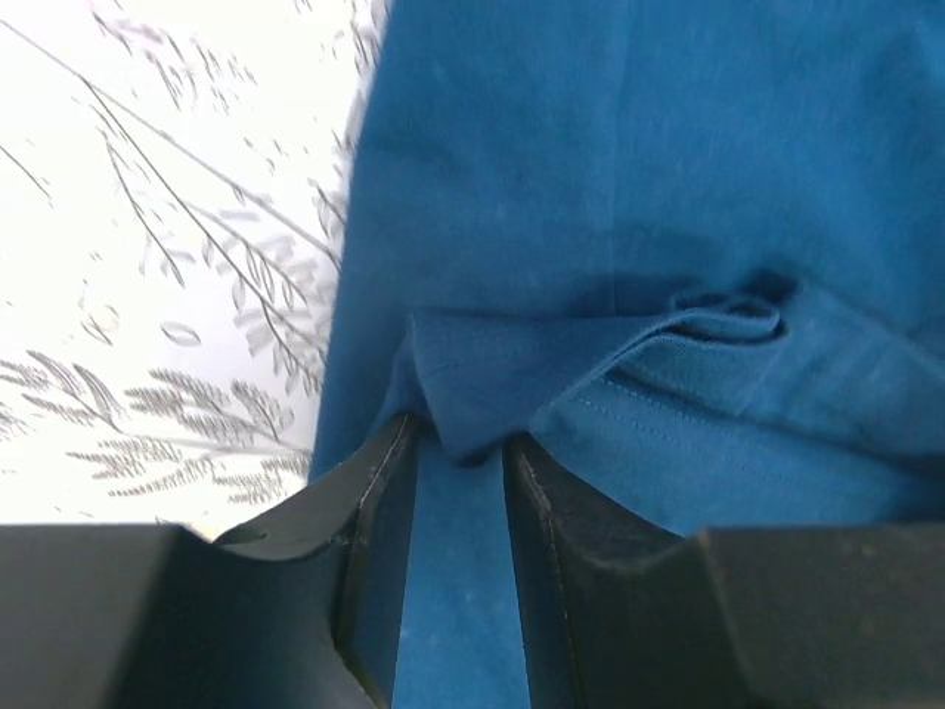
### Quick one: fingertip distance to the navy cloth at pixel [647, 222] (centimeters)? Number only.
7.1

